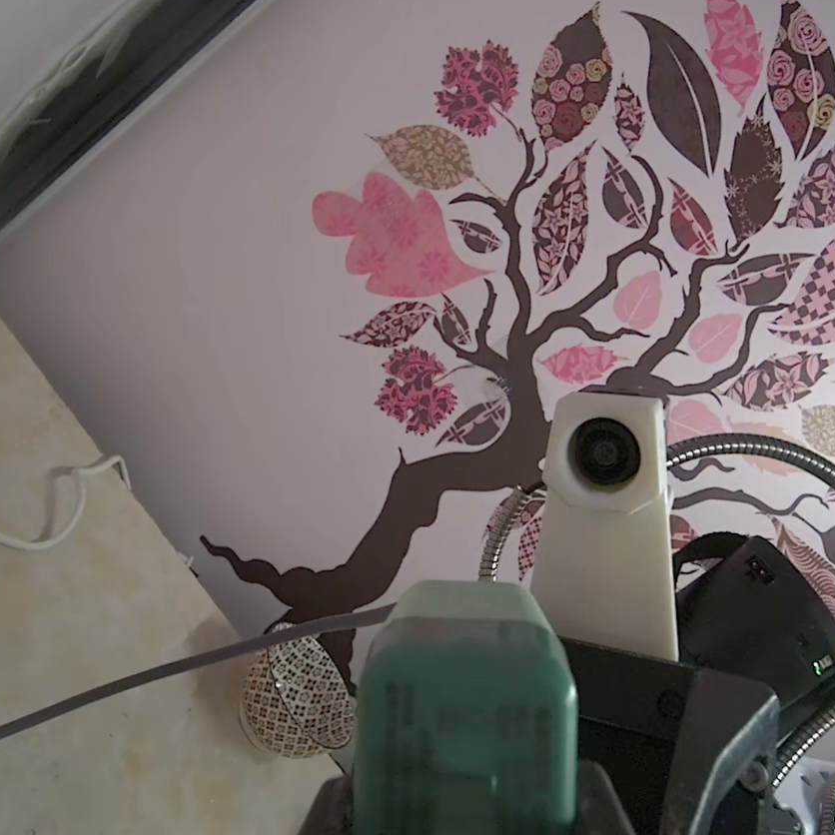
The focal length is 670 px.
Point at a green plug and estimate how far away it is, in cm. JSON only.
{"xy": [468, 698], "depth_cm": 7.9}
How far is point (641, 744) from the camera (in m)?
0.183
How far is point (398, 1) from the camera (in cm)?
66.0
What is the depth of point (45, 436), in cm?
58.7
